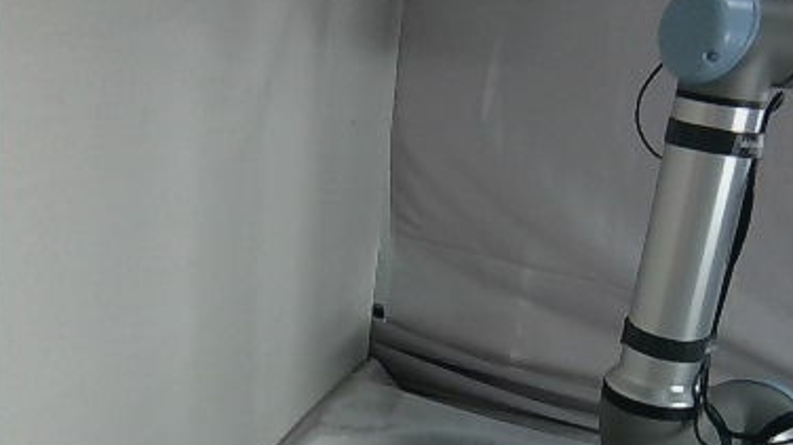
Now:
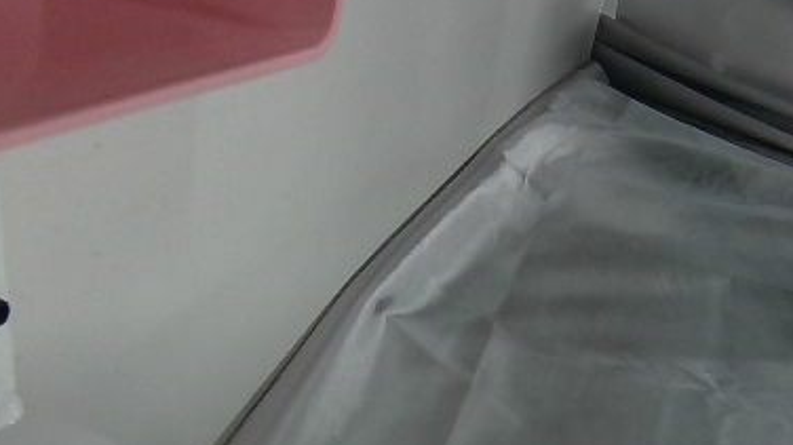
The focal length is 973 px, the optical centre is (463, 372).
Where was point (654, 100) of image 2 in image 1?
[429, 387]
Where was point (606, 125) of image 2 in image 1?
[377, 425]
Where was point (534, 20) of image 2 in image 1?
[294, 352]
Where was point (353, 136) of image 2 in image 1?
out of view
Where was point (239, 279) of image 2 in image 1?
out of view
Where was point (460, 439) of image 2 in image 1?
out of view
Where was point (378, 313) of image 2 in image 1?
out of view
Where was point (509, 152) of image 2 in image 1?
out of view
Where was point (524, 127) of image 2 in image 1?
out of view
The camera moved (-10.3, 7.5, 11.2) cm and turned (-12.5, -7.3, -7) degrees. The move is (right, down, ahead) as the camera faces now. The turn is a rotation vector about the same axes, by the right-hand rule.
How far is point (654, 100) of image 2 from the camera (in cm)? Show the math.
Match in image 1: (429, 387)
Lens distortion: small
Corrected for the turn = (429, 387) rotated by (12.5, 7.3, 7) degrees = (566, 175)
Disparity in x = 566 − 654 = -88 px
Pixels from centre = 566 − 463 = 103 px
Depth = (focal length × move right − pixels from centre × move ahead) ÷ disparity = (973 × (-10.3) − 103 × 11.2) ÷ (-88) = (-10021.9 − 1153.6) ÷ (-88) = -11175.5 ÷ (-88) = 127.0 cm
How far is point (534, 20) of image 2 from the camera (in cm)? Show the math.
Match in image 1: (294, 352)
Lens distortion: small
Corrected for the turn = (294, 352) rotated by (12.5, 7.3, 7) degrees = (433, 124)
Disparity in y = 124 − 20 = 104 px
Pixels from centre = 124 − 372 = -248 px
Depth = (focal length × move down − pixels from centre × move ahead) ÷ disparity = (973 × 7.5 − (-248) × 11.2) ÷ 104 = (7297.5 − (-2777.6)) ÷ 104 = 10075.1 ÷ 104 = 96.9 cm
